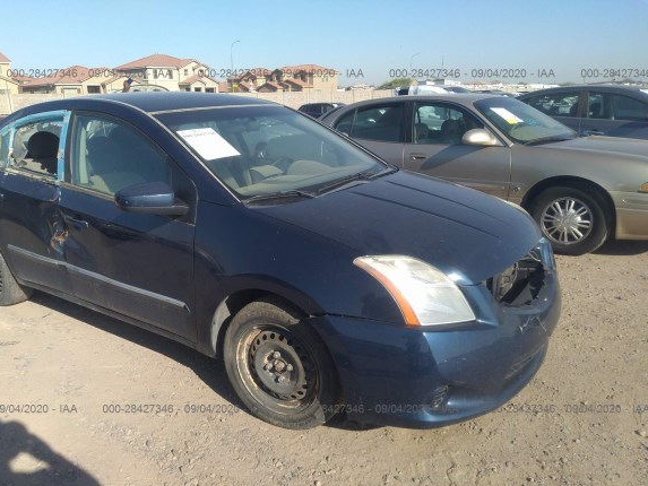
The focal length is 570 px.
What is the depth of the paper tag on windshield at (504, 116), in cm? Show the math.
Endpoints: (493, 107), (518, 123)
Real span: about 31.2 cm
Span in the image = sqrt((518 - 493)^2 + (123 - 107)^2) = 30 px
Distance from the camera = focal length * real span / span in the image = 570 * 31.2 / 30 = 592.8 cm
